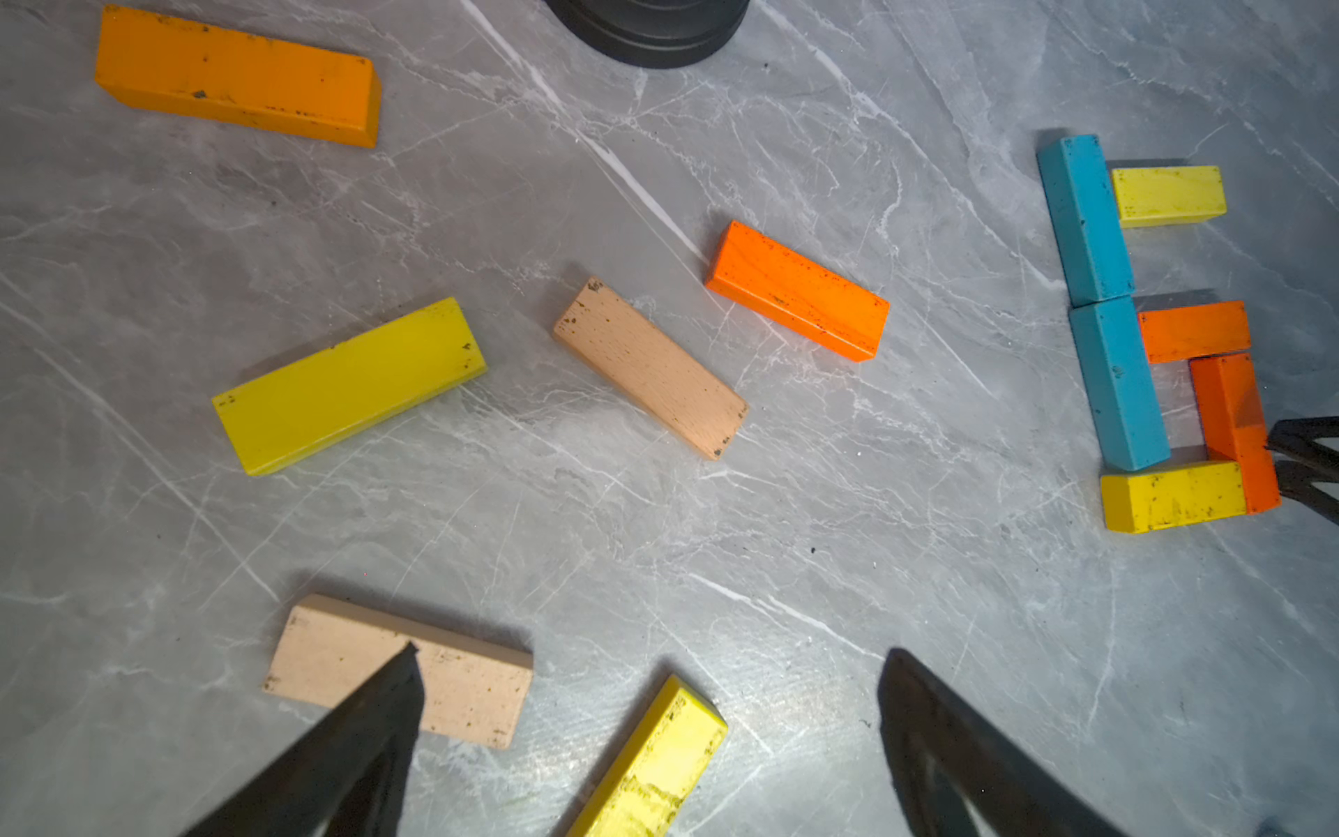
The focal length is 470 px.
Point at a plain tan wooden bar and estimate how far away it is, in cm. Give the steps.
Location: (341, 640)
Endpoints: (279, 640), (523, 701)
Span in the image = √((523 − 279)² + (701 − 640)²) = 252 px
Physical span ≈ 8.8 cm
Distance from the camera = focal length × physical span ÷ span in the image = 470 × 8.8 ÷ 252 = 16.4 cm
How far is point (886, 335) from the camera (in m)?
0.25
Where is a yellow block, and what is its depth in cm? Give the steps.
Location: (295, 411)
Endpoints: (333, 347), (369, 426)
Span in the image = √((369 − 333)² + (426 − 347)²) = 87 px
Physical span ≈ 3.1 cm
Distance from the camera = focal length × physical span ÷ span in the image = 470 × 3.1 ÷ 87 = 16.7 cm
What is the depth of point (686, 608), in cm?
21.2
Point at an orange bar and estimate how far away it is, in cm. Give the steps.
Location: (764, 274)
Endpoints: (718, 253), (881, 334)
Span in the image = √((881 − 718)² + (334 − 253)²) = 182 px
Physical span ≈ 8.9 cm
Distance from the camera = focal length × physical span ÷ span in the image = 470 × 8.9 ÷ 182 = 23.0 cm
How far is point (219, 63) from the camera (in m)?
0.17
